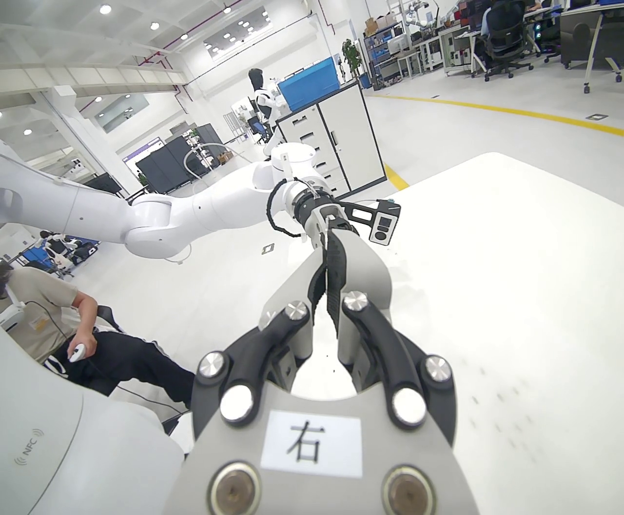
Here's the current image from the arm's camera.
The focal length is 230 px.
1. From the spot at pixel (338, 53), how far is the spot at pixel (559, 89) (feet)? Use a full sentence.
The distance of the spot at pixel (338, 53) from the spot at pixel (559, 89) is about 15.6 ft.
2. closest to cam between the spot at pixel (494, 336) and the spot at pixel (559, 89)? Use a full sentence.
In the depth comparison of the spot at pixel (494, 336) and the spot at pixel (559, 89), the closer one is the spot at pixel (494, 336).
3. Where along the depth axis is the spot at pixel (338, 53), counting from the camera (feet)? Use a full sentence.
From where the picture was taken, the spot at pixel (338, 53) is about 17.0 ft away.
